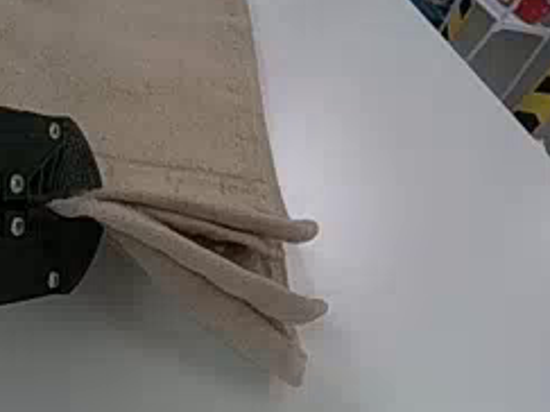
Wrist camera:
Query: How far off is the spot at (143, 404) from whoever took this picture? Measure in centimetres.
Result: 18.8 centimetres
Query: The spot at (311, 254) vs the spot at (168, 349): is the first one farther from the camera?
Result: Yes
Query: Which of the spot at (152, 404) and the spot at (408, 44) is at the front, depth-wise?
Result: The spot at (152, 404)
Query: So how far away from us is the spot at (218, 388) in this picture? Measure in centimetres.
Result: 20.2 centimetres
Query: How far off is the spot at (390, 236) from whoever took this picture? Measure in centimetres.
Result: 30.4 centimetres
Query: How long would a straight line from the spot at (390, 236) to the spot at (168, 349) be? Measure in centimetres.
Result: 15.8 centimetres
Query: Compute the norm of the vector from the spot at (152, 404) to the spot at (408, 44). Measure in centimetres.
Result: 43.9 centimetres
